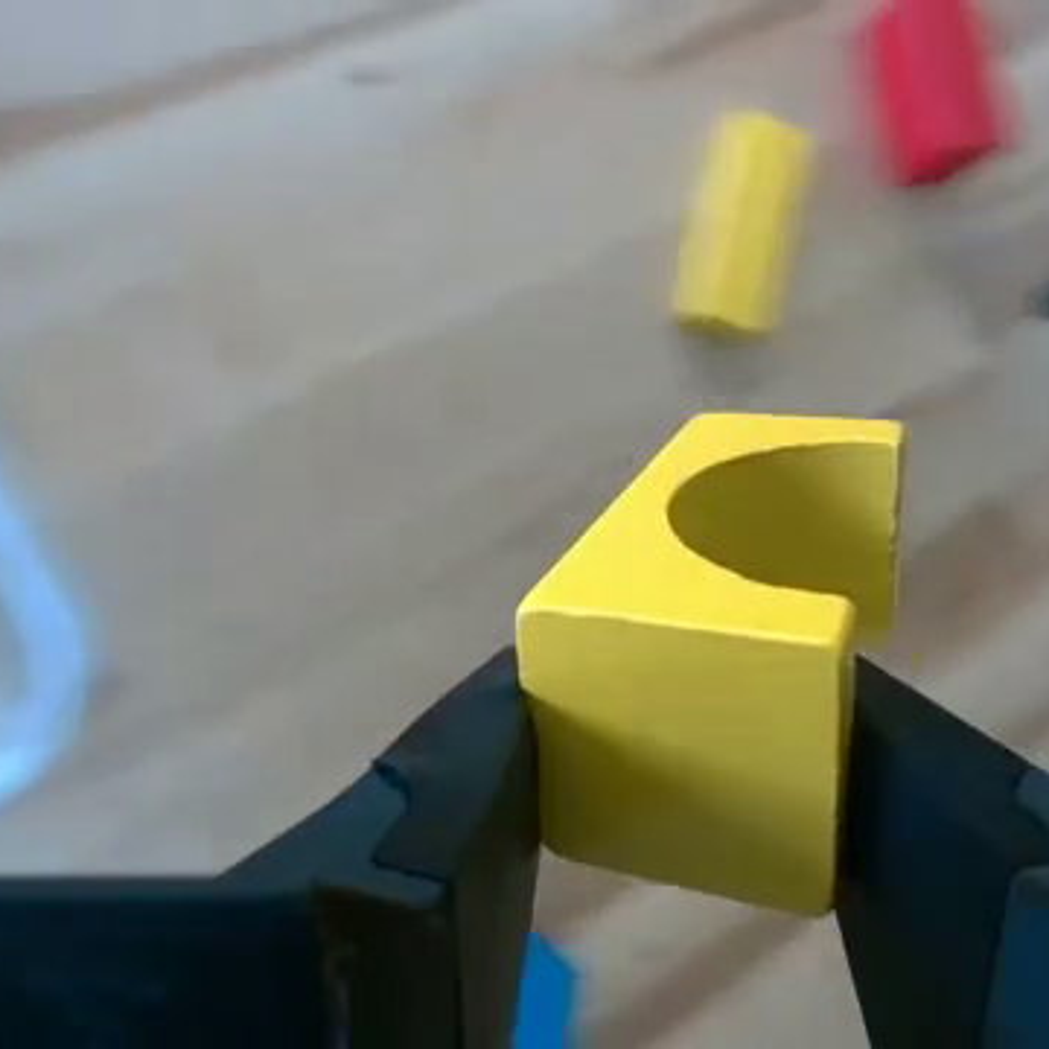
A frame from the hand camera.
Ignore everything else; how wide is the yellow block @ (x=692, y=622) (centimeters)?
3.0

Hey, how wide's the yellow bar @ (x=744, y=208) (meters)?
0.034

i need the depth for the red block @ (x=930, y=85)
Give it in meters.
0.313

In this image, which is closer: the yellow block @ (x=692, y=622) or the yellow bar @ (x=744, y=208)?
yellow block

